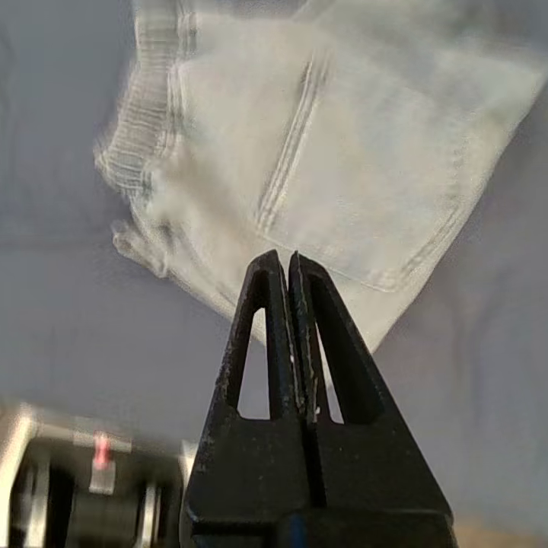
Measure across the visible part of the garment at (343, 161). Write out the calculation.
Physical span ≈ 28.5 cm
Opposite edges: (122, 100), (477, 198)
Apparent span = sqrt((477 - 122)^2 + (198 - 100)^2) = 368 px
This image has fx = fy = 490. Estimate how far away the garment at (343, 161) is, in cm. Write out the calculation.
Depth = focal length * physical span / apparent span = 490 * 28.5 / 368 = 37.9 cm
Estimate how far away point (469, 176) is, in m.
0.337
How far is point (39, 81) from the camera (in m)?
0.458
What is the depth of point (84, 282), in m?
0.466
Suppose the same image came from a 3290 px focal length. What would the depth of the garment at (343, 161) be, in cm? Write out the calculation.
Depth = focal length * physical span / apparent span = 3290 * 28.5 / 368 = 254.8 cm
